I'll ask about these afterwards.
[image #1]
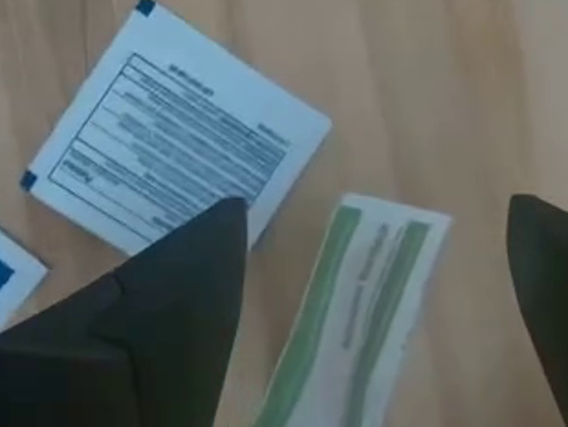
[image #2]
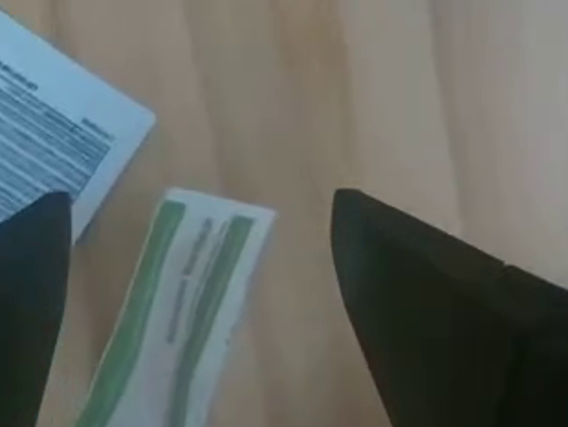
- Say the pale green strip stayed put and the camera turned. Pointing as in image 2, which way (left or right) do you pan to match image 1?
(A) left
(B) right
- A
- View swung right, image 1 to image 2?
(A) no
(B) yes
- B
